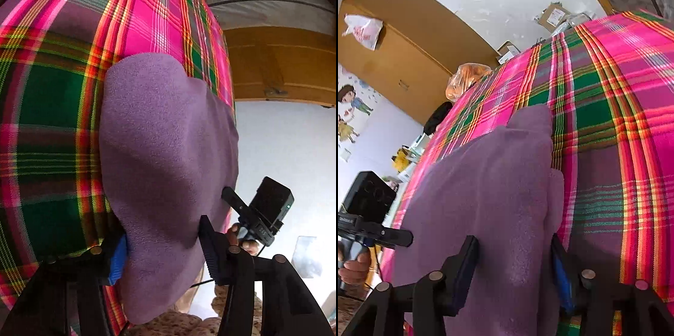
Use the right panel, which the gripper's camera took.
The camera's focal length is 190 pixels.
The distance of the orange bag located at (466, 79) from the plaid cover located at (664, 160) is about 0.95 metres.
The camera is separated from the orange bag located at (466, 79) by 0.86 metres.
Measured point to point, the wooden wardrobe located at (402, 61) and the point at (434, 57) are 0.26 metres apart.
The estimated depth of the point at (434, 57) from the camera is 0.97 metres.
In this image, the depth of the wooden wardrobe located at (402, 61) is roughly 0.99 metres.
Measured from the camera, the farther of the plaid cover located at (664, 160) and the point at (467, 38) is the point at (467, 38).
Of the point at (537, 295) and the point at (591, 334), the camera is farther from the point at (537, 295).
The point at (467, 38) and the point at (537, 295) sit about 1.56 metres from each other.
